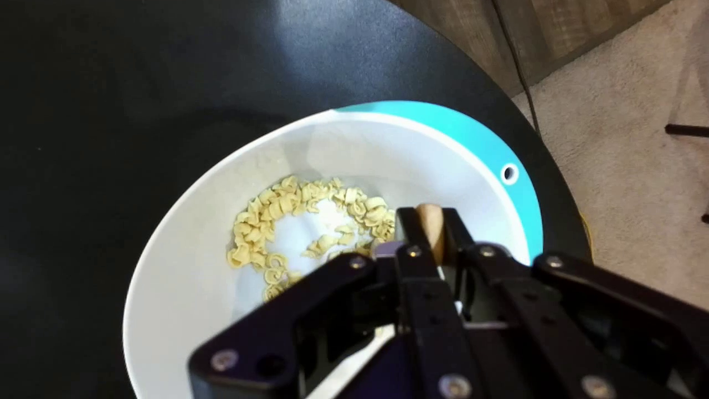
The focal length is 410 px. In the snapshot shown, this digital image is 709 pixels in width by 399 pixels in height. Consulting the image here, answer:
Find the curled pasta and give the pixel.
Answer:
(254,230)

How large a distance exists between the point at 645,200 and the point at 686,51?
501 mm

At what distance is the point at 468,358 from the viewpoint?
0.250 feet

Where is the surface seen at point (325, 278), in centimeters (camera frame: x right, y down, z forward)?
(-0.9, 2.2, 11.4)

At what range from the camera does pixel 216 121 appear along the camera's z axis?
38.0 cm

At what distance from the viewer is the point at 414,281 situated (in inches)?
4.17

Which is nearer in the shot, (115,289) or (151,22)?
(151,22)

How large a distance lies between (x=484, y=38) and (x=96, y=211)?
1101 mm

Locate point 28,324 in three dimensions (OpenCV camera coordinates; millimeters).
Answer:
(-313, 118, 388)

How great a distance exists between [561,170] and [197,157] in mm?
1238

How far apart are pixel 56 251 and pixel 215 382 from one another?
0.391 metres

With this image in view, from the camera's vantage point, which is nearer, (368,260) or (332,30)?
(368,260)

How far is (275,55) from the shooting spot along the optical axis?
378 mm

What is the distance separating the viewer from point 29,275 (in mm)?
377

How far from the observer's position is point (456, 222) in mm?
156

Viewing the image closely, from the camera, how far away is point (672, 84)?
134.6 cm

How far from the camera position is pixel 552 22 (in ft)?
3.938

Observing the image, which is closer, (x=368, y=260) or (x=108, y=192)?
(x=368, y=260)
